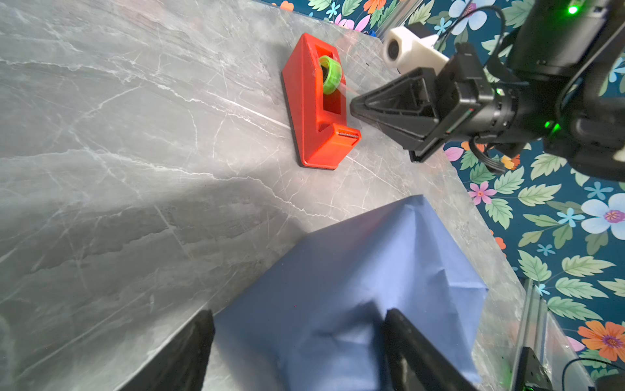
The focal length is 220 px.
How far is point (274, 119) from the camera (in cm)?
29.2
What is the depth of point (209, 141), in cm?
23.2
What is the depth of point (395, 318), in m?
0.08
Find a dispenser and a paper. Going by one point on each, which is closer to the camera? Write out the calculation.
Dispenser: at (314, 111), depth: about 26.4 cm
Paper: at (338, 287), depth: about 9.5 cm
Compare the depths: 9.5 < 26.4
Answer: paper
